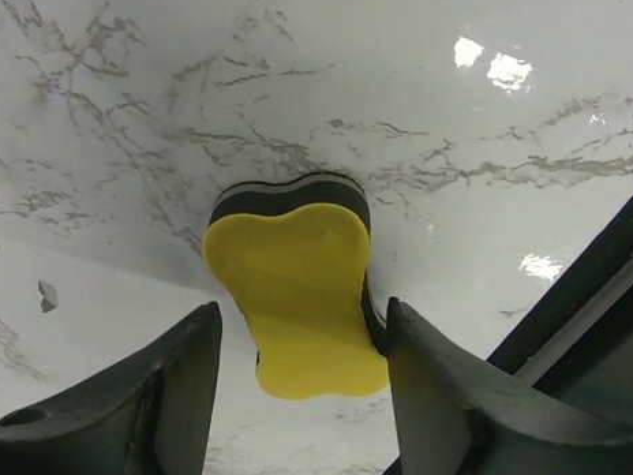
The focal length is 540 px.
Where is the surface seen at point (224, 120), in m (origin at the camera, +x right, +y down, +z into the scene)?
(-0.021, -0.027, 0.124)

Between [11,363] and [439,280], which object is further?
[11,363]

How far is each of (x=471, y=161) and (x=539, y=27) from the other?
0.032m

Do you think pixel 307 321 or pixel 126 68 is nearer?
pixel 126 68

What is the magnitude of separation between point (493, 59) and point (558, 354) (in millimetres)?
103

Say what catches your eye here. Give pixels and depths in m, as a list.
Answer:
- yellow eraser (296, 280): 0.131 m

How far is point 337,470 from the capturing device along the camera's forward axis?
0.743 feet

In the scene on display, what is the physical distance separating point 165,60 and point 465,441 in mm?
95

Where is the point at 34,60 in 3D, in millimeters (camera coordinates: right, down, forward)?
(-62, -39, 116)

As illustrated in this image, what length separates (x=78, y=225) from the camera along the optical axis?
14.5cm

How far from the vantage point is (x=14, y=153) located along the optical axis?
131 millimetres

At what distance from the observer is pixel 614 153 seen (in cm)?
12.6

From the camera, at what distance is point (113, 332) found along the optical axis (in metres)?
0.173

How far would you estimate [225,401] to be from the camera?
0.644 ft

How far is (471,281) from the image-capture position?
0.503 ft

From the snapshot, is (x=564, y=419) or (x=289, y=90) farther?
(x=289, y=90)

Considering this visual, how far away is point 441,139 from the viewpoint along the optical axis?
0.125 meters

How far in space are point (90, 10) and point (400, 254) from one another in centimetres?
9.5
